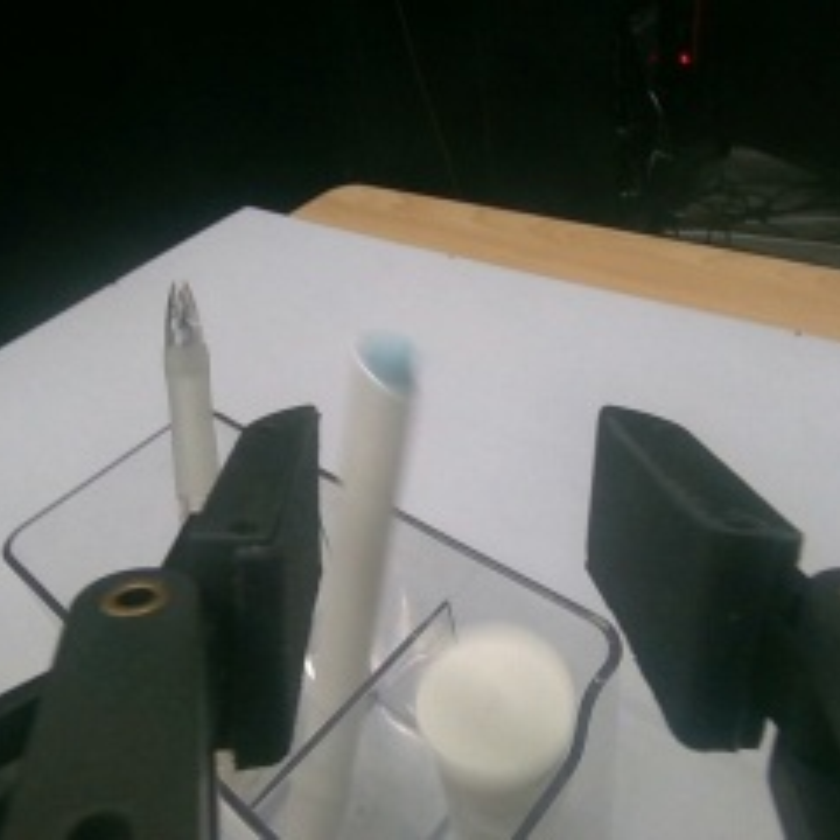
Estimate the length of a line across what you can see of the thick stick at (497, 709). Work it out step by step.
True size ≈ 3.0 cm
Edge pixels: (464, 638), (538, 797)
Size in pixels = sqrt((538 - 464)^2 + (797 - 638)^2) = 175 px
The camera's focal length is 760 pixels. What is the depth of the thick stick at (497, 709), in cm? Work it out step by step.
Depth = focal length * true size / size in pixels = 760 * 3.0 / 175 = 13.0 cm
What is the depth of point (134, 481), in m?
0.195
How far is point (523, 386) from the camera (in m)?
0.353
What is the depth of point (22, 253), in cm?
69.6
